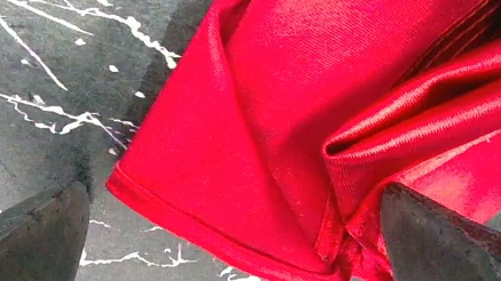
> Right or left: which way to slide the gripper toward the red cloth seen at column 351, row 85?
right
